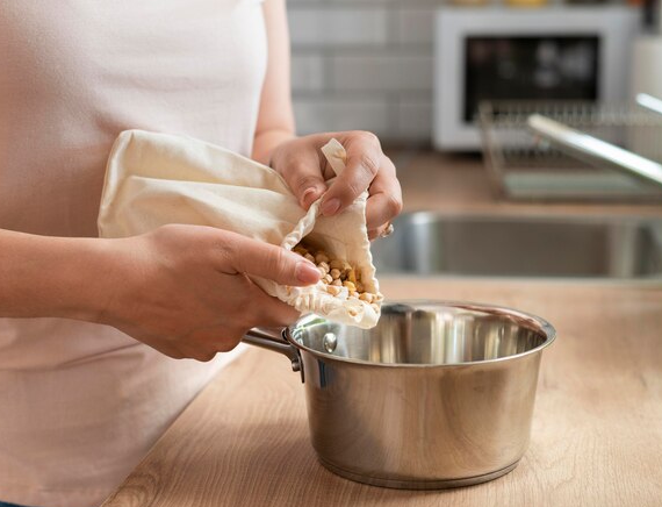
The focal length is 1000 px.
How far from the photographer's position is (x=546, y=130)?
134 centimetres

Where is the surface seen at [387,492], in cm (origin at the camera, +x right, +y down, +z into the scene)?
(4, 15, 63)

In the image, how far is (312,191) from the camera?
685 millimetres

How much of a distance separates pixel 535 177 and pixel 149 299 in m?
1.20

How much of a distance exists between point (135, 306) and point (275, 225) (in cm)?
11

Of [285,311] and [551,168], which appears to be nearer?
[285,311]

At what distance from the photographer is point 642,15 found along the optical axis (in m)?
1.87

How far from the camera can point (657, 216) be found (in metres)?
1.48

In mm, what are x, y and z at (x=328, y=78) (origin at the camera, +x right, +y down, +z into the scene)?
(-6, -376, 2155)

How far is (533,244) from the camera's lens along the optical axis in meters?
1.54

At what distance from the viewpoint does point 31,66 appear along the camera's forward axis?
2.26ft

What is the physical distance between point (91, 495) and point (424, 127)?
153cm

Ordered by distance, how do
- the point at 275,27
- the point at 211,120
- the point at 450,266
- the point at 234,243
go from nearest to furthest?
the point at 234,243 → the point at 211,120 → the point at 275,27 → the point at 450,266

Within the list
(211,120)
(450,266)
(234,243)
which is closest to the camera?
(234,243)

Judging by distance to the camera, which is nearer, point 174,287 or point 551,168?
point 174,287

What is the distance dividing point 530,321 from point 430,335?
8cm

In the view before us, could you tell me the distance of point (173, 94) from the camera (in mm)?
789

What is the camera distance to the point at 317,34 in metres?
2.14

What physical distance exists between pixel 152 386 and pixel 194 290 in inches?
7.9

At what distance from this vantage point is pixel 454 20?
6.13ft

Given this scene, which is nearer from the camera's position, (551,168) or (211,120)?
(211,120)

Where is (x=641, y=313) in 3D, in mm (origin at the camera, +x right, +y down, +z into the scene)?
(319, 61, 1027)

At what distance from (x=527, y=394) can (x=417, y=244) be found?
2.97 ft
